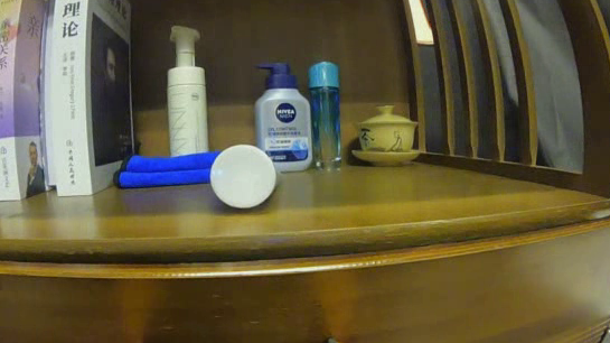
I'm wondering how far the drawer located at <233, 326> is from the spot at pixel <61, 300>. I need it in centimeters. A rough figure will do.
7 cm.
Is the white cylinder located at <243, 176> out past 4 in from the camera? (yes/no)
Yes.
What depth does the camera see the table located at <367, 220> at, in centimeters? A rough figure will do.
17 cm.
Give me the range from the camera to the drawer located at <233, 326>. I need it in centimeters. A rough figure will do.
13 cm.
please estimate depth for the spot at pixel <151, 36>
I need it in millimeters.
458 mm.
